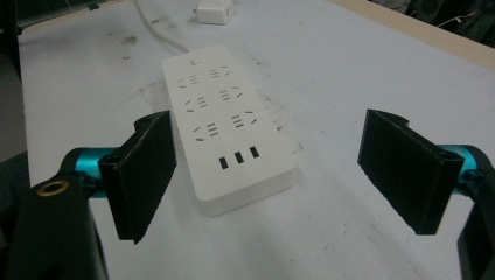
**Does `assert z(the white plug adapter seen at (217, 14)) >= z(the power strip seen at (239, 156))` pass, with z the distance along the camera's optical axis?**
yes

**Were the photo printed and hung upside down on a wall, which of the white plug adapter seen at (217, 14) or the power strip seen at (239, 156) would be seen nearer the floor?**
the white plug adapter

